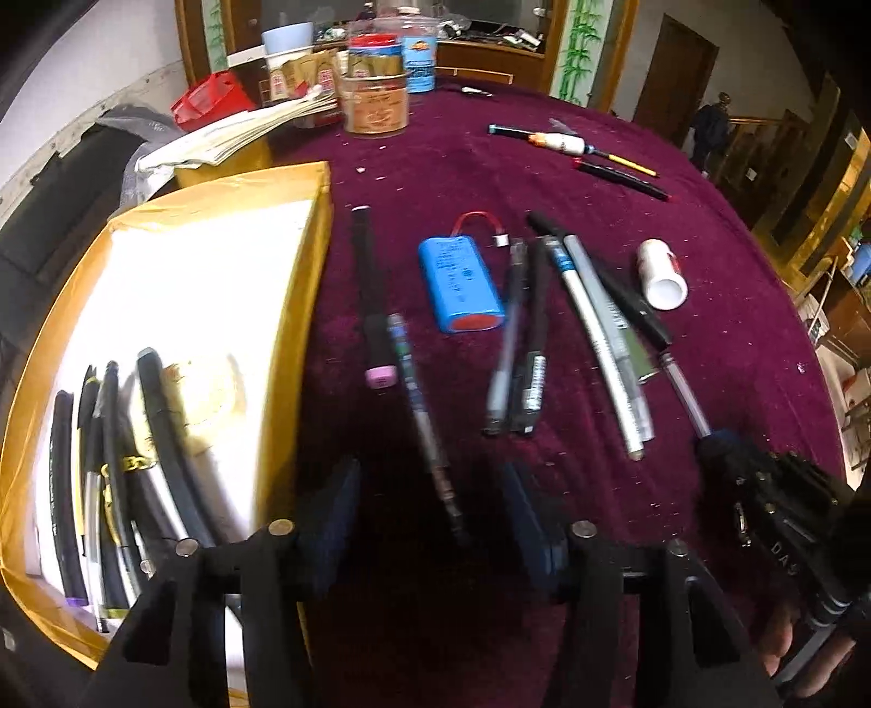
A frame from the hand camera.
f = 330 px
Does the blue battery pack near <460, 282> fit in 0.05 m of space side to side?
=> yes
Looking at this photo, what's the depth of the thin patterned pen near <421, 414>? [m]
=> 0.156 m
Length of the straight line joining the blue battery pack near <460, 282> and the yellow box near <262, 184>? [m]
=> 0.179 m
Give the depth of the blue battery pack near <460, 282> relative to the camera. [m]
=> 0.181 m
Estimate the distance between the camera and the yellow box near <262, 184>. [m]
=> 0.206 m
